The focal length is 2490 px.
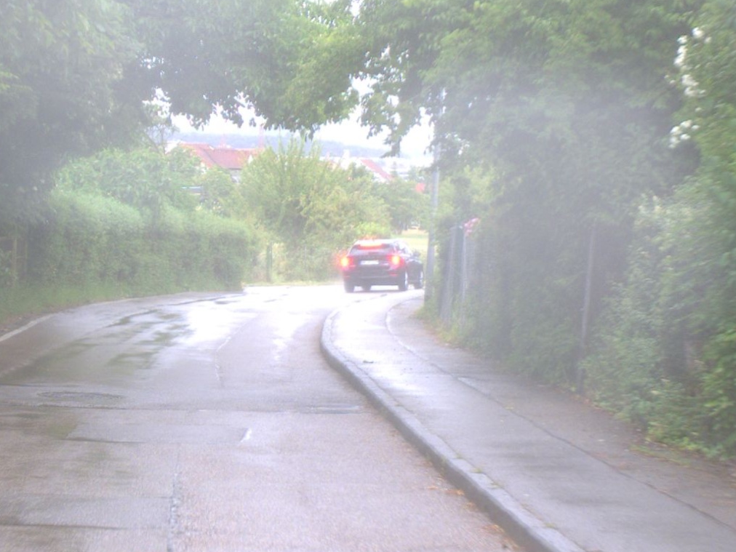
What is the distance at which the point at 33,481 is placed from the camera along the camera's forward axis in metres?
15.7

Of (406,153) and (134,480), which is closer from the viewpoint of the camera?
(134,480)

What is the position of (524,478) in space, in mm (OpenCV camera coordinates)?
(966, 1250, 15512)

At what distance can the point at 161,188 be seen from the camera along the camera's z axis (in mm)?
52584

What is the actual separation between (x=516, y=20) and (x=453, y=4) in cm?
85

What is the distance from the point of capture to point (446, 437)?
1873 centimetres

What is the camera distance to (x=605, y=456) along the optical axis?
1793 cm

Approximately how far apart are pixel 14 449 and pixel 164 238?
34.1m

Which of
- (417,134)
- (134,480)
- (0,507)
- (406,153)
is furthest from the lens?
(406,153)

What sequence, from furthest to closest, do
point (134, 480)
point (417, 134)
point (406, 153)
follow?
1. point (406, 153)
2. point (417, 134)
3. point (134, 480)

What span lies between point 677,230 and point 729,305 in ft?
4.19

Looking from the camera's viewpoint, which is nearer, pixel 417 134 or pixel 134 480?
pixel 134 480

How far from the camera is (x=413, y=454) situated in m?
18.6

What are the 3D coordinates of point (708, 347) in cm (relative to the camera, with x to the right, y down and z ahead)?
(250, 52, 1845)

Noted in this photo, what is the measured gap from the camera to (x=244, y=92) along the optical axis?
41518 mm

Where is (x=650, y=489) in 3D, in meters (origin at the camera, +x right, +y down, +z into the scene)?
(1.70, 1.28, 15.16)

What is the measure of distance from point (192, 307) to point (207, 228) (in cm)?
300

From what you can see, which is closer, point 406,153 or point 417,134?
point 417,134

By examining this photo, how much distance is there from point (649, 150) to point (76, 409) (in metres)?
5.81

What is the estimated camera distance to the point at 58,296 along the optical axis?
1754 inches

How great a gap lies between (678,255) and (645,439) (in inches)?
57.9

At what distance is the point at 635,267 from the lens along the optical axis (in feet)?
73.7

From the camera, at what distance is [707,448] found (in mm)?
17579
